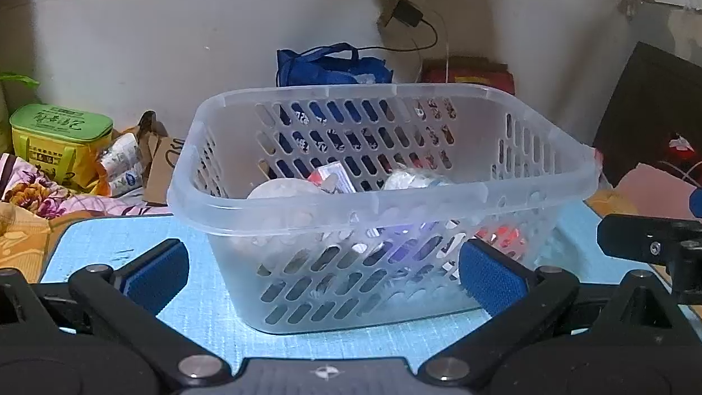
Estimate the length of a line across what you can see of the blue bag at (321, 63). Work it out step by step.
Physical span ≈ 25.9 cm
Opposite edges: (277, 65), (383, 62)
Apparent span = √((383 − 277)² + (65 − 62)²) = 106 px
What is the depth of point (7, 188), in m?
0.74
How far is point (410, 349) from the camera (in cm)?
27.0
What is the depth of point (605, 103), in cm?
114.8
